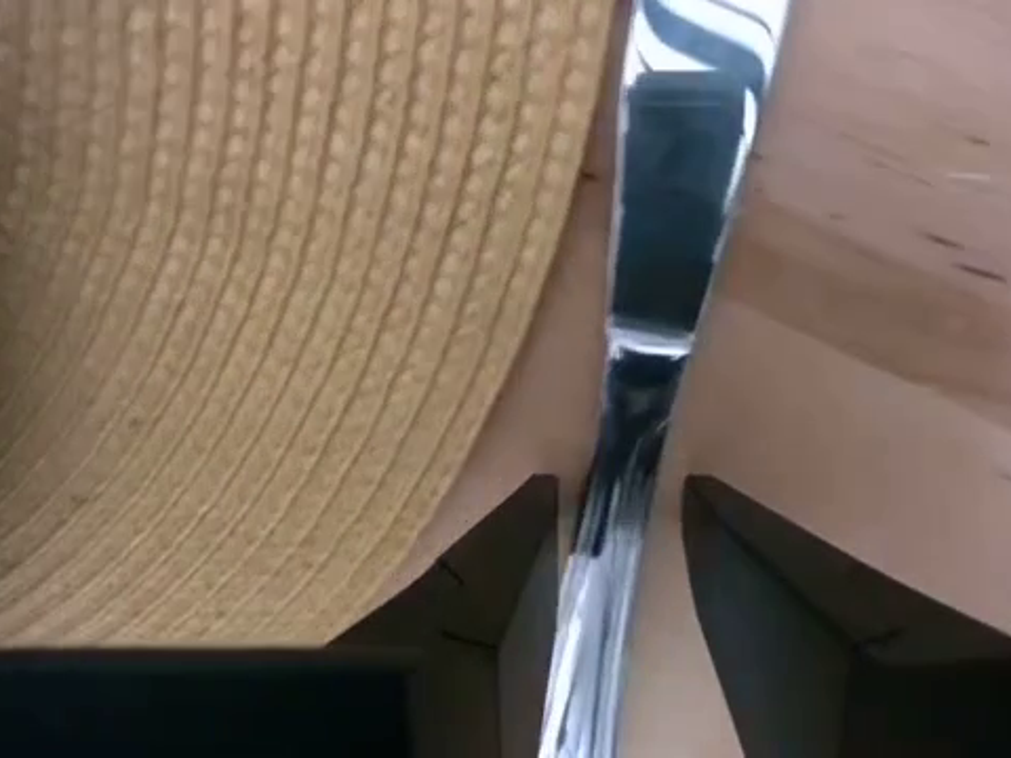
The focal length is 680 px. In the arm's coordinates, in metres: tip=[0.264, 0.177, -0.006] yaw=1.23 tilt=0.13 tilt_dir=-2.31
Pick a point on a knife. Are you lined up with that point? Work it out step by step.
Knife: pixel (662, 232)
Where the gripper would land: (623, 498)
Gap right in the image ≈ 0.004 m
Gap up in the image ≈ 0.042 m
Image right, in the arm's axes = (cos(yaw), sin(yaw)) = (cos(1.23), sin(1.23)) = (0.334, 0.942)
Image up, in the arm's axes = (-sin(yaw), cos(yaw)) = (-0.942, 0.334)
Move = gap right × image right + gap up × image up = 0.004 × (0.334, 0.942) + 0.042 × (-0.942, 0.334) = (-0.038, 0.018) m
Target = tip + move = (0.264, 0.177) + (-0.038, 0.018) = (0.226, 0.195) m
Distance to move = √((-0.038)² + 0.018²) = 0.042 m
Lined up (within 0.02 m)? 0.042 ≥ 0.02, so no
